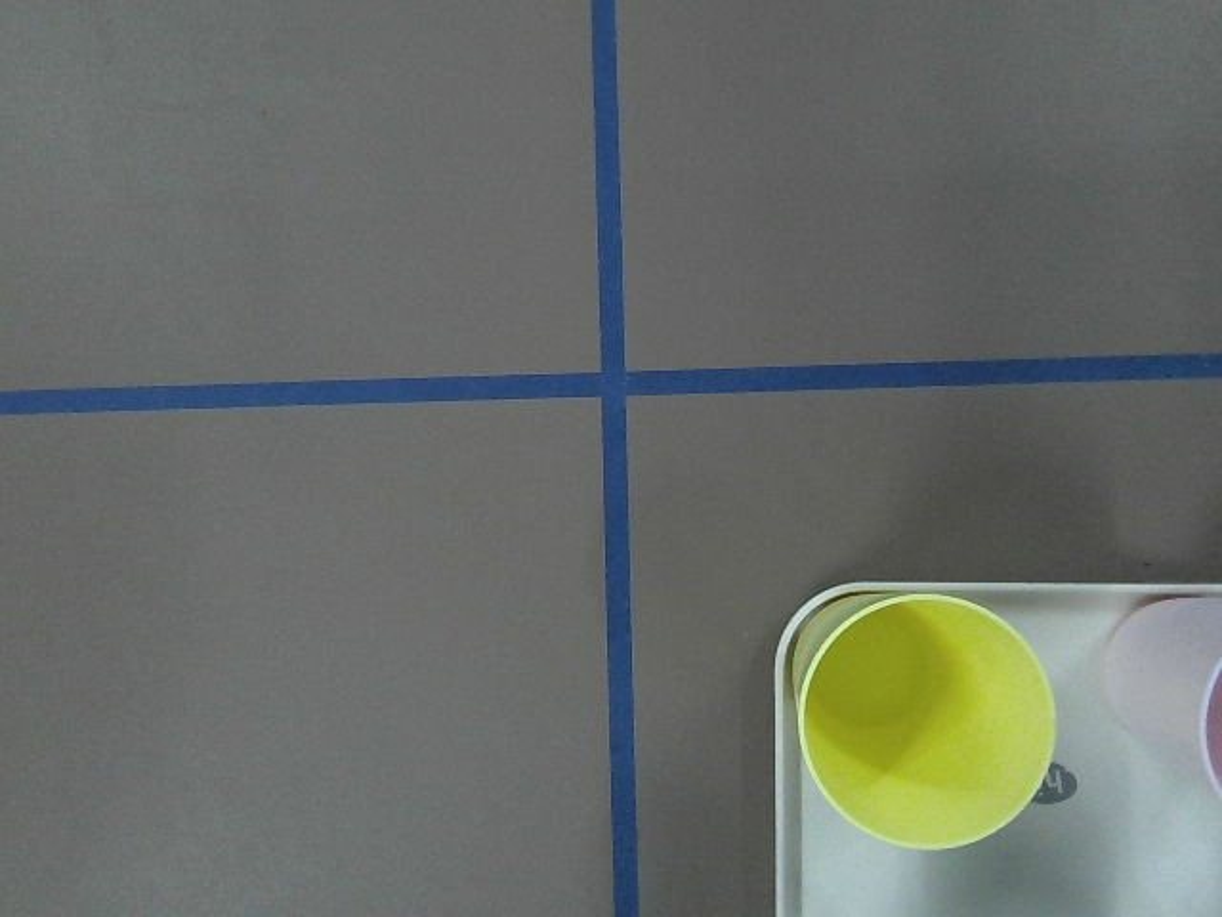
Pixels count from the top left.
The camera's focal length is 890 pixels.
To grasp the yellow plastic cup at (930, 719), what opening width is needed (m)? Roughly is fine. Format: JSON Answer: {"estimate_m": 0.09}
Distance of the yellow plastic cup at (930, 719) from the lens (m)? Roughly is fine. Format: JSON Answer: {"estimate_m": 0.33}
